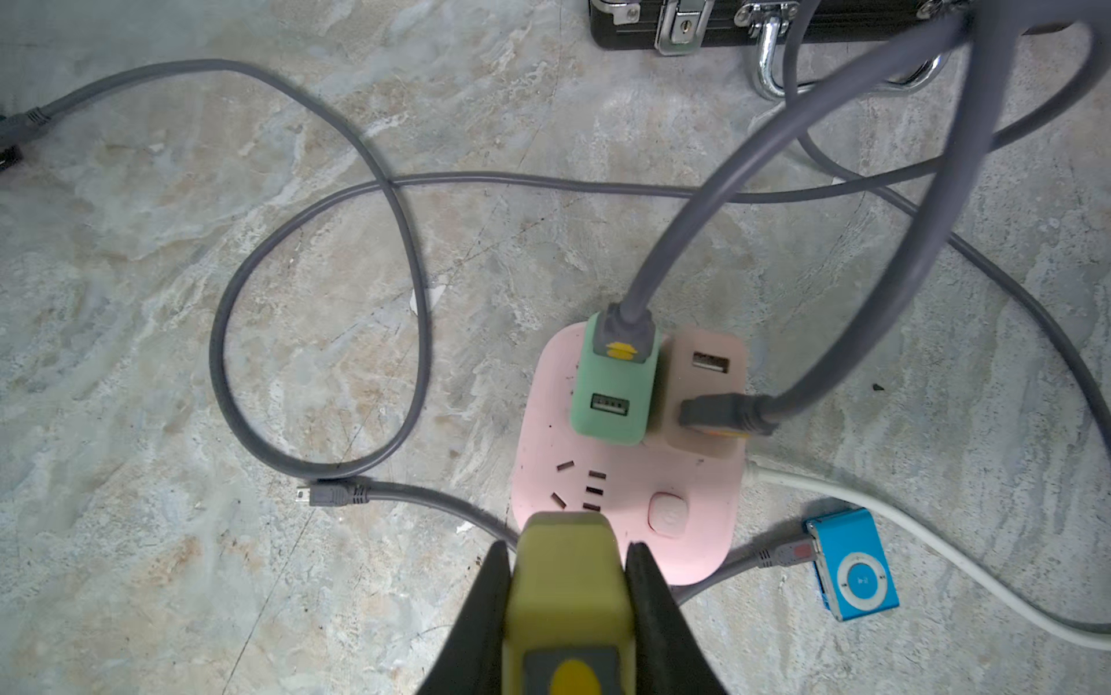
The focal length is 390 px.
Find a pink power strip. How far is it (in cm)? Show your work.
Pixel: (665, 496)
Edges: (524, 415), (738, 495)
Span in pixels = sqrt((738 - 524)**2 + (495 - 415)**2) = 228 px
Real span ~ 9.5 cm
Distance from the camera = focal length * real span / span in pixels = 390 * 9.5 / 228 = 16.2 cm
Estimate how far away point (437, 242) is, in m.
0.221
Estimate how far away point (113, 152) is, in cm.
22.8
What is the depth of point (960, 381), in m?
0.211
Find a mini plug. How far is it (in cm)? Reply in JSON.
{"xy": [703, 358], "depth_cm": 13.4}
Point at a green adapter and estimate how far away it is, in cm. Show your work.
Pixel: (611, 399)
Edges: (577, 373), (652, 387)
Span in pixels = sqrt((652 - 577)**2 + (387 - 373)**2) = 76 px
Real span ~ 2.5 cm
Distance from the camera = focal length * real span / span in pixels = 390 * 2.5 / 76 = 12.8 cm
